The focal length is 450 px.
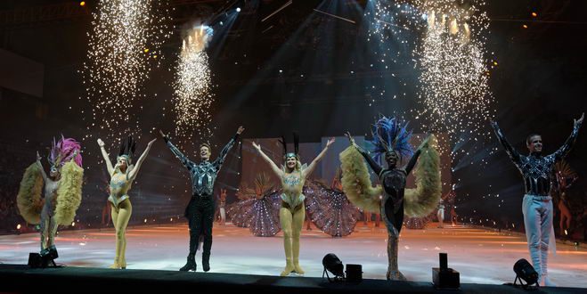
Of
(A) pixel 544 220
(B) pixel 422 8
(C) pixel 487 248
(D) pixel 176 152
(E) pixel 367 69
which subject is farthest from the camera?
(E) pixel 367 69

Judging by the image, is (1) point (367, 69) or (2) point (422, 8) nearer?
(2) point (422, 8)

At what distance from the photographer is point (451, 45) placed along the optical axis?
13547 millimetres

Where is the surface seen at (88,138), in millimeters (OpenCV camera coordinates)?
(-7155, -296, 15648)

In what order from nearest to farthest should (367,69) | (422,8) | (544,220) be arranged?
(544,220) → (422,8) → (367,69)

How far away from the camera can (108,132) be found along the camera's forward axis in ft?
53.7

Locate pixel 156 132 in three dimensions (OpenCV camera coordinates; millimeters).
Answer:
(-5338, -572, 17438)

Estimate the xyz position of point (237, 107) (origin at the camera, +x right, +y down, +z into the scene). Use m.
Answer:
(-2.35, -1.66, 18.75)

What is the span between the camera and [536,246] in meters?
4.83

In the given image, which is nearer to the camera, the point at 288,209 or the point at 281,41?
the point at 288,209

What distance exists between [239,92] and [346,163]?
12874mm

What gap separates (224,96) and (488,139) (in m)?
10.5

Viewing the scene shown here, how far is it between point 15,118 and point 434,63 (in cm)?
1402

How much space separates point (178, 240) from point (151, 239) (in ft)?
2.49

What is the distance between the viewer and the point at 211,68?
16.2 m

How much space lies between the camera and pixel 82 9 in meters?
11.8

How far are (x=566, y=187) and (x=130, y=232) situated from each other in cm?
1233

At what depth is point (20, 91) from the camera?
1442 centimetres

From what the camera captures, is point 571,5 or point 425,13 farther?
point 425,13

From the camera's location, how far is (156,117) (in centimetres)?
1683

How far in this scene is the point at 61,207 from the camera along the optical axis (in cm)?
677

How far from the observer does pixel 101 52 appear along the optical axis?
47.2 ft

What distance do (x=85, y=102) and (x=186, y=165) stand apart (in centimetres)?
1120
